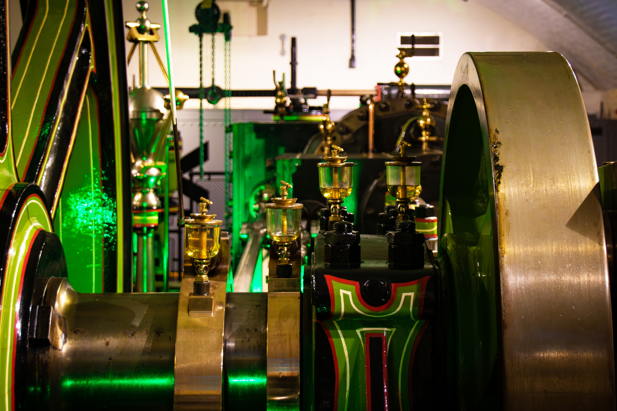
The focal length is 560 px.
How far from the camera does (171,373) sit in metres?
1.12

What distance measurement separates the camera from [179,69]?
8.79 metres

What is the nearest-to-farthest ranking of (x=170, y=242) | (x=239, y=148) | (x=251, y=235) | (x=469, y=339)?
1. (x=469, y=339)
2. (x=251, y=235)
3. (x=239, y=148)
4. (x=170, y=242)

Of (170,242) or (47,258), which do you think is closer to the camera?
(47,258)

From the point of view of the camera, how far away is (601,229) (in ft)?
2.68

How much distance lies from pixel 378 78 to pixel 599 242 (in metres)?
8.35

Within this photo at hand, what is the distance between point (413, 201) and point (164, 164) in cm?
139

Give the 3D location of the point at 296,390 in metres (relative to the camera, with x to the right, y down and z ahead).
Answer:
(-0.02, 0.37, 1.12)

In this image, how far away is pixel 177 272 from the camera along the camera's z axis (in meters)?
6.14

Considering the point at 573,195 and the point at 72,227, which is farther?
the point at 72,227

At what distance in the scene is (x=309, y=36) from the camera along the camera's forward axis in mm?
8820

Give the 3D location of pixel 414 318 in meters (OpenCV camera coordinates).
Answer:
(0.20, 0.22, 1.07)

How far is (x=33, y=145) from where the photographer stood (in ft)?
4.47

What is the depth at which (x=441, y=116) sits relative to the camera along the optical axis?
12.9 feet

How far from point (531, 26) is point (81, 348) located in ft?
28.9

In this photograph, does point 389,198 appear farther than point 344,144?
No

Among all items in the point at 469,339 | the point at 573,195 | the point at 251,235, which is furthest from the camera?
the point at 251,235

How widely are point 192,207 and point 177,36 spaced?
359 cm

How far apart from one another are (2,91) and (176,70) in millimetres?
8103

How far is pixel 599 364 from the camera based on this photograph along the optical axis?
31.3 inches

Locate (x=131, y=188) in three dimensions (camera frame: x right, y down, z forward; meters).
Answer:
(-0.61, -0.06, 1.94)

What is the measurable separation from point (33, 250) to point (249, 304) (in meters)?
0.44

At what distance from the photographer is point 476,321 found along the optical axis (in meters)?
1.00
